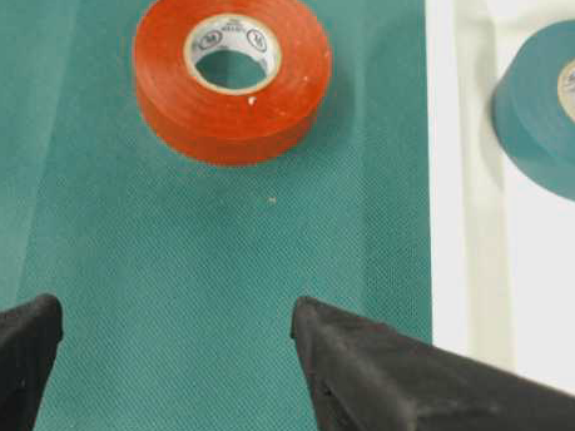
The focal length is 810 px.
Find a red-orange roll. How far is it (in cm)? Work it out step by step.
Location: (172, 89)
Endpoints: (134, 71), (331, 71)
Apparent size = 331 - 134 = 197 px
Physical size ~ 7.3 cm
Depth = focal length * physical size / apparent size = 810 * 7.3 / 197 = 30.0 cm
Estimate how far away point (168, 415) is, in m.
0.27
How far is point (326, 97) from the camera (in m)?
0.32
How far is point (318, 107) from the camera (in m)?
0.30
